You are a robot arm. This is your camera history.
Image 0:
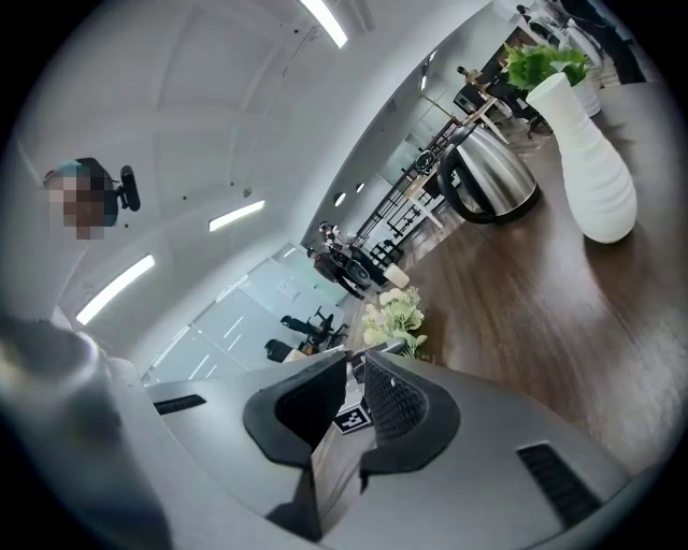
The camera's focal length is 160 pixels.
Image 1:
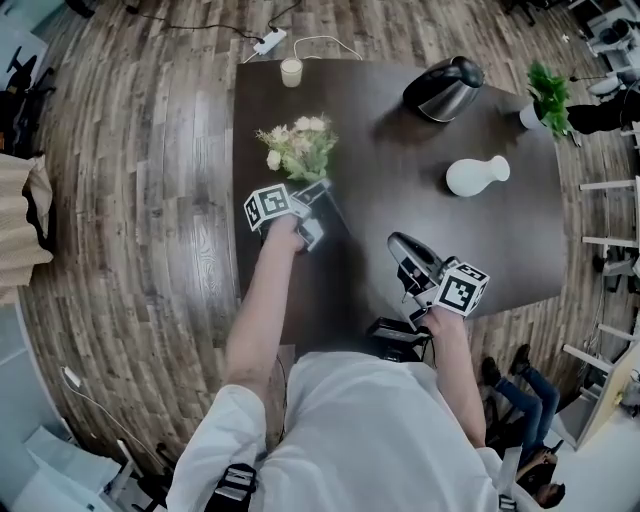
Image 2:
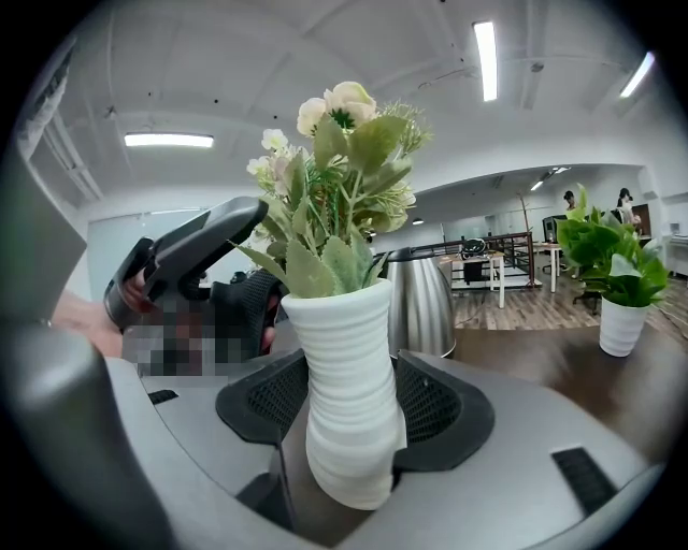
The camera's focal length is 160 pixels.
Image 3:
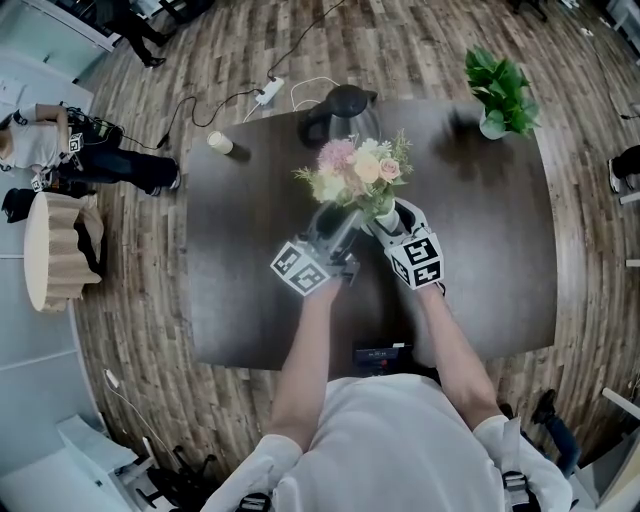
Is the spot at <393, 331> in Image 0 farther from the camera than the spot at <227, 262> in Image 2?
No.
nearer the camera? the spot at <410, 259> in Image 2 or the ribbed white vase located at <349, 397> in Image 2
The ribbed white vase located at <349, 397> in Image 2.
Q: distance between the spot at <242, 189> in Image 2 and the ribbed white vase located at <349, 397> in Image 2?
410 cm.
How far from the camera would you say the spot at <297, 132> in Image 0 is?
259 cm.
